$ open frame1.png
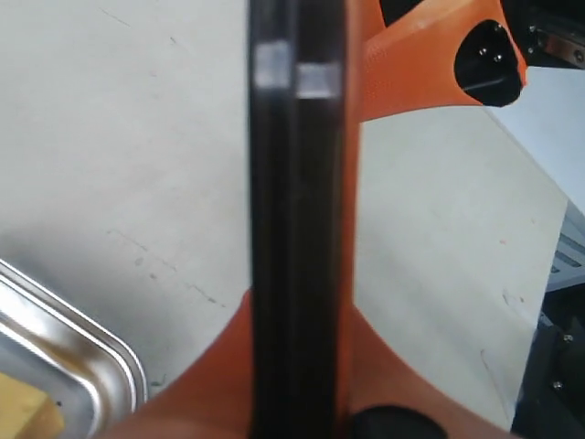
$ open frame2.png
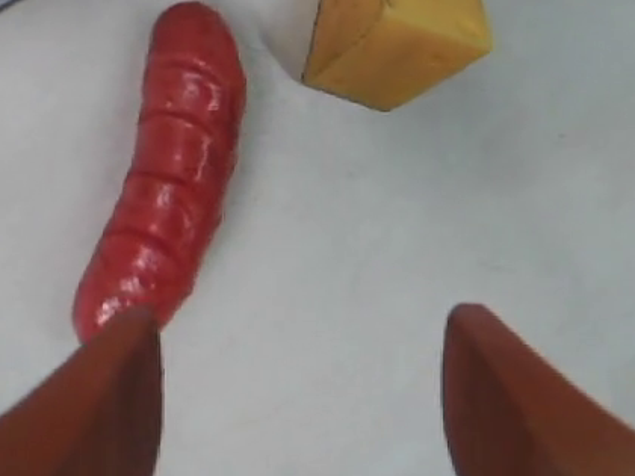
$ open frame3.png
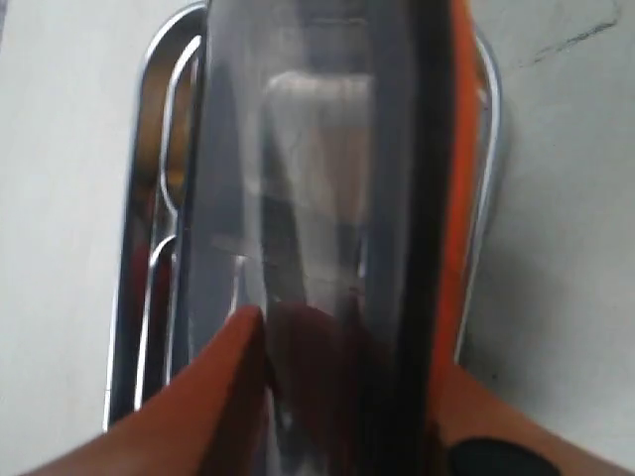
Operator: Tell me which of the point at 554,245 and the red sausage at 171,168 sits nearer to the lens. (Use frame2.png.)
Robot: The red sausage at 171,168
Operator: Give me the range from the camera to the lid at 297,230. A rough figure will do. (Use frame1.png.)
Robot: 6 centimeters
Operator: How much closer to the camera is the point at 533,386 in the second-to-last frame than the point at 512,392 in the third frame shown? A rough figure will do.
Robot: 8 centimeters
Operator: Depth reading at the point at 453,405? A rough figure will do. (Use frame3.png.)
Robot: 8 centimeters
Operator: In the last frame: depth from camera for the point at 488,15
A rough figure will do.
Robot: 17 centimeters
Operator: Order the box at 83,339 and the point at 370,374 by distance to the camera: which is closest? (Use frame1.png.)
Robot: The point at 370,374
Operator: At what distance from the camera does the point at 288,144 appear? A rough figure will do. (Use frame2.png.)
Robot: 23 centimeters
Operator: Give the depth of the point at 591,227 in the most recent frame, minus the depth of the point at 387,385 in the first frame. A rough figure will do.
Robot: 9 centimeters
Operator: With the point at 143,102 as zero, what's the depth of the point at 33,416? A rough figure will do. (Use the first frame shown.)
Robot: -18 centimeters
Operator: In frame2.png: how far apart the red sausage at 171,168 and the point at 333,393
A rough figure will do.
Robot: 10 centimeters
